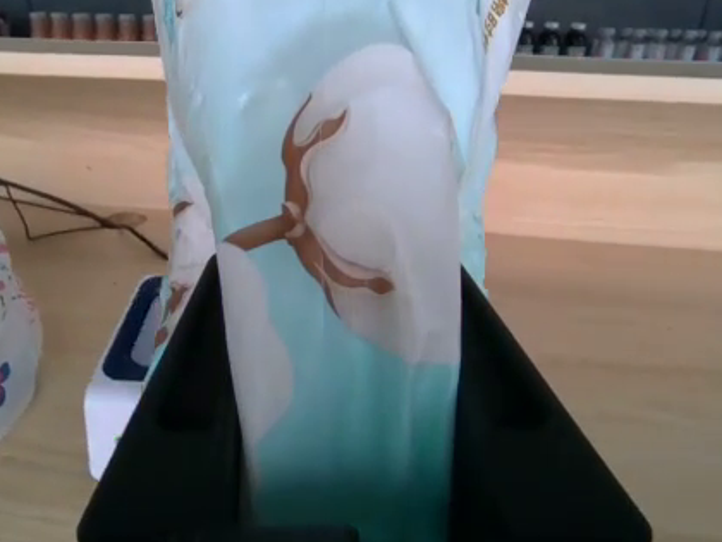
| camera depth of pixel (697,14) (centimeters) | 172.9 |
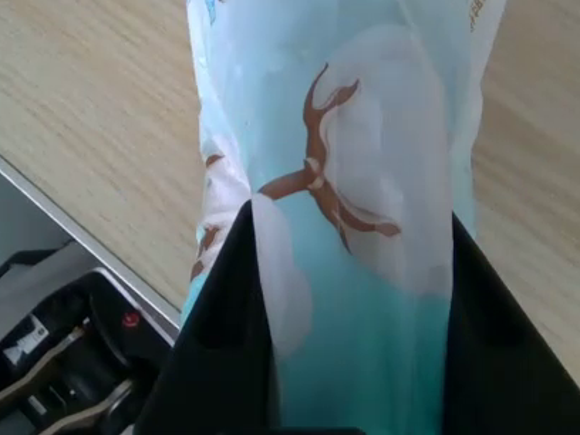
| camera depth of pixel (121,107) (centimeters) | 19.0 |
